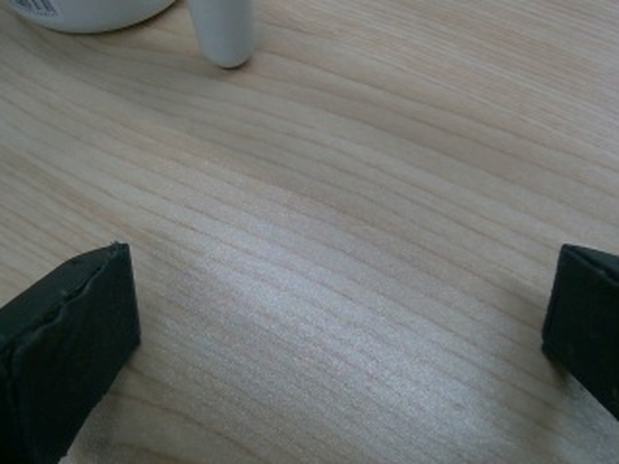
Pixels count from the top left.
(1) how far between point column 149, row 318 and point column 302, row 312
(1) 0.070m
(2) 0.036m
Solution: (2) 0.036m
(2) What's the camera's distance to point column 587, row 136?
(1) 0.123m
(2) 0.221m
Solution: (1) 0.123m
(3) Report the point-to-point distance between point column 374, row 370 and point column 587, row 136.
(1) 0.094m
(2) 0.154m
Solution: (1) 0.094m
